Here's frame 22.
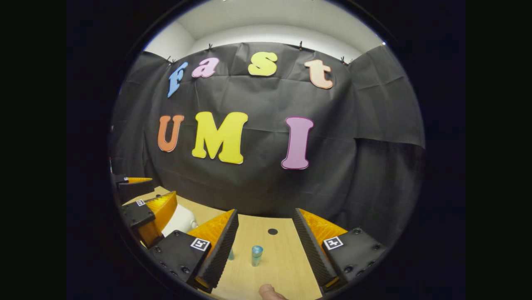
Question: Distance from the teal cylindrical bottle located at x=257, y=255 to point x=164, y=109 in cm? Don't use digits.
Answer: one hundred eighteen centimetres

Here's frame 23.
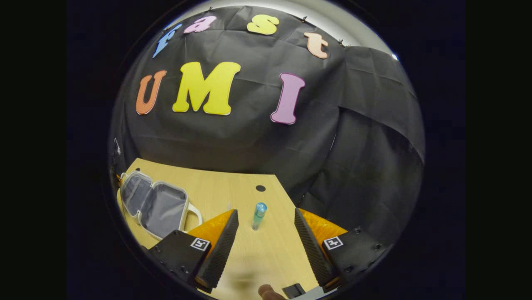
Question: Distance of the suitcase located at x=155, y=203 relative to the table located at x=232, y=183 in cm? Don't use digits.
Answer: forty-three centimetres

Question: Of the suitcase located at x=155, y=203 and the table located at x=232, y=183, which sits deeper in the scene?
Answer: the table

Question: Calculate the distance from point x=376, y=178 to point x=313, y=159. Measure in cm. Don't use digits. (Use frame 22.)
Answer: forty-two centimetres

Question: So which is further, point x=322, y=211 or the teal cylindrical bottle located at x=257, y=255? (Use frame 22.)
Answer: point x=322, y=211

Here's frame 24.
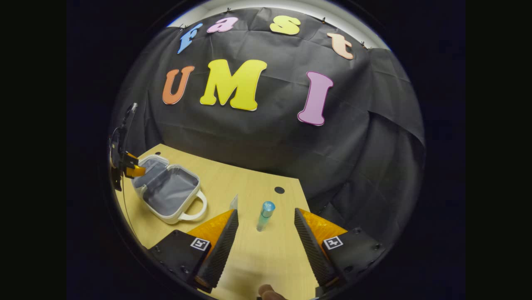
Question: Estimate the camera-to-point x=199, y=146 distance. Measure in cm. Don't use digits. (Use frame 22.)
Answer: seventy-five centimetres

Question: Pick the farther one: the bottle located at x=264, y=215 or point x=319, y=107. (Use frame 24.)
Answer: point x=319, y=107

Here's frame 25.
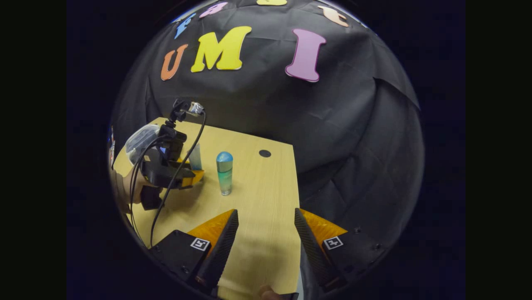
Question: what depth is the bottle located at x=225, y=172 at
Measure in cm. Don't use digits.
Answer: thirty-three centimetres

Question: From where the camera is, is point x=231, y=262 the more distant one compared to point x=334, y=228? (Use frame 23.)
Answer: yes

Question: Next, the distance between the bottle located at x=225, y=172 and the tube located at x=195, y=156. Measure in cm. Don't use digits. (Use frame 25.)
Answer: ten centimetres

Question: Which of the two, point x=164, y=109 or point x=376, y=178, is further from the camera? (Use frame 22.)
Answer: point x=164, y=109

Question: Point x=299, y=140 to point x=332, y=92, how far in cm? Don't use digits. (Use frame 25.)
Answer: thirty-six centimetres

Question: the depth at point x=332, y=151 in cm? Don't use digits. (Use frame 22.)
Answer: seventy-four centimetres

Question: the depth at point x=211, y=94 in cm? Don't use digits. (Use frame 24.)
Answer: sixty-three centimetres

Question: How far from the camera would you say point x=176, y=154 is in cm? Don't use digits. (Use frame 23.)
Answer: sixty-seven centimetres

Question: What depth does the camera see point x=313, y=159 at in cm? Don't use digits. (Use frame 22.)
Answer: seventy-three centimetres

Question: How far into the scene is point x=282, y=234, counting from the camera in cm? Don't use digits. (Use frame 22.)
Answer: sixty-five centimetres

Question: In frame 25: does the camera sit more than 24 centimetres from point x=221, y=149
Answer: yes

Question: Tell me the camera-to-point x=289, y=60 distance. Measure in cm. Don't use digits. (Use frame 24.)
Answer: fifty-one centimetres

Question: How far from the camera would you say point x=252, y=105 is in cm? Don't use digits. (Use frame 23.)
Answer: sixty-three centimetres

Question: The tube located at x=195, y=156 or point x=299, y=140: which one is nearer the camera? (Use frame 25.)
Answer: the tube located at x=195, y=156

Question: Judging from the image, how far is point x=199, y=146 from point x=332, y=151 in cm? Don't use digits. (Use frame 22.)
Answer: eighty centimetres

